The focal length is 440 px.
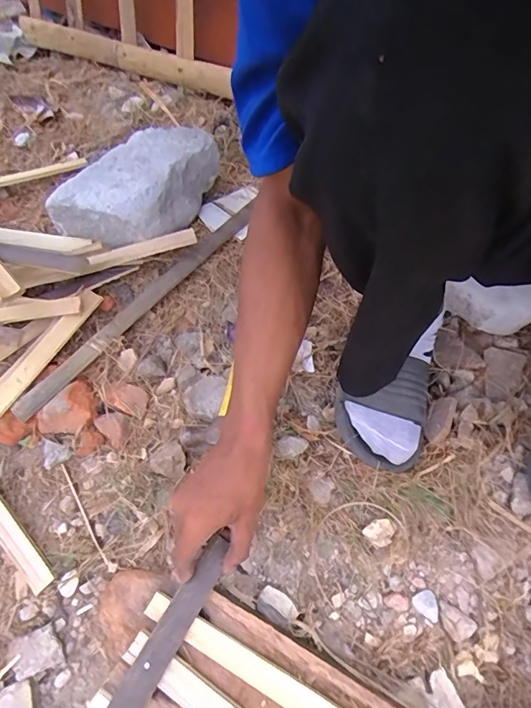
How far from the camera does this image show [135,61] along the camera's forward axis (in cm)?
98.2

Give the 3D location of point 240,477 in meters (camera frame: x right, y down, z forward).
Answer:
(-0.022, 0.108, 0.388)

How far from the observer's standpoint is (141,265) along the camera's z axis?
0.653 m

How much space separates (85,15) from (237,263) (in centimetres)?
81.5

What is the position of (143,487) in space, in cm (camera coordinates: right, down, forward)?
(-14.2, 15.6, 51.3)

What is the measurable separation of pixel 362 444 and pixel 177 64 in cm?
88.8

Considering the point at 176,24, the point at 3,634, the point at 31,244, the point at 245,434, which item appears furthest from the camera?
the point at 176,24

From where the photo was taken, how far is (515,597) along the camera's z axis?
438 mm

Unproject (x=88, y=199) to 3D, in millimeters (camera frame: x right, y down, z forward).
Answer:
(-247, -216, 617)

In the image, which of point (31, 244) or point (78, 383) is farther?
point (31, 244)

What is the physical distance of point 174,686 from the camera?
384 mm

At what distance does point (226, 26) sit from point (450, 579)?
3.403 ft

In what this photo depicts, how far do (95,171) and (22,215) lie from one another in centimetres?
20.1

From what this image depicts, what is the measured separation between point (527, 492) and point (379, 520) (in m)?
0.175

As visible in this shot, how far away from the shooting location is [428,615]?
43.9cm

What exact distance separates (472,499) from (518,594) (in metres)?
0.096

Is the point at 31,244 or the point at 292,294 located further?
the point at 31,244

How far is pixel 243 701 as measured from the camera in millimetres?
378

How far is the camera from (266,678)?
38.5cm

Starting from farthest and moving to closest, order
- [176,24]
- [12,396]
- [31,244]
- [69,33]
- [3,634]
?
[69,33]
[176,24]
[31,244]
[12,396]
[3,634]

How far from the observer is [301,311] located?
0.410m

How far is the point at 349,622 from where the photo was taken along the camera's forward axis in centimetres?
44.0

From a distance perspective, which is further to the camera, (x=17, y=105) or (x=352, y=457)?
(x=17, y=105)
